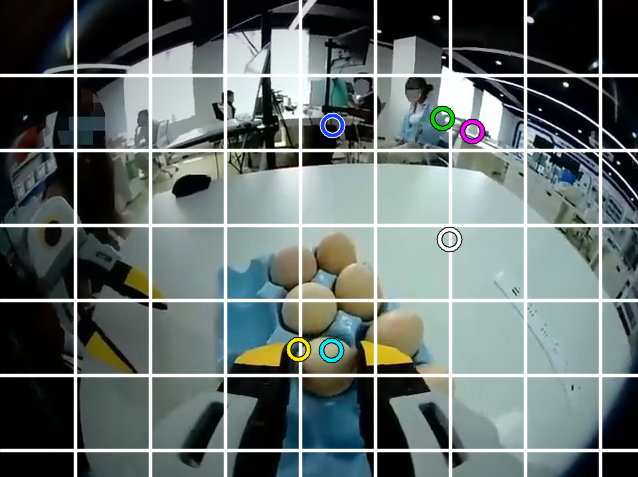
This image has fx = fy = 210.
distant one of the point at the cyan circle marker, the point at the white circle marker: The point at the white circle marker.
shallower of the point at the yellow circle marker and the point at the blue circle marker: The point at the yellow circle marker.
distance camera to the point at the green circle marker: 141.8 cm.
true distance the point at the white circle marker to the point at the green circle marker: 179.6 cm.
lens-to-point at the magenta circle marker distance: 419.3 cm.
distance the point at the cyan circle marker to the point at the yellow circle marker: 3.4 cm.
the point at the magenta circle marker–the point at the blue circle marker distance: 523.8 cm.
